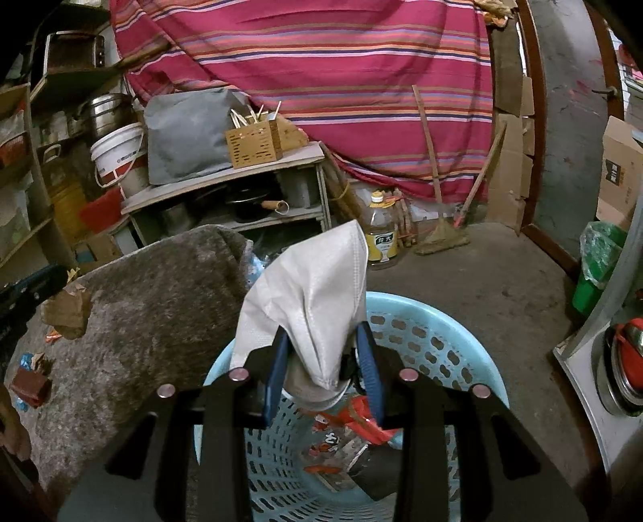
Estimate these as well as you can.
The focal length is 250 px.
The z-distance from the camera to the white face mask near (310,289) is 117 mm.
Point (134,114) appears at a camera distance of 785 mm.
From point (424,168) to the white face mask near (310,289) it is 1231 mm.
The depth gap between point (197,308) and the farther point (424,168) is 832 mm.
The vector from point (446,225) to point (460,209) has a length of 206 mm.
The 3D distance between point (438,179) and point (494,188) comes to 453 mm.
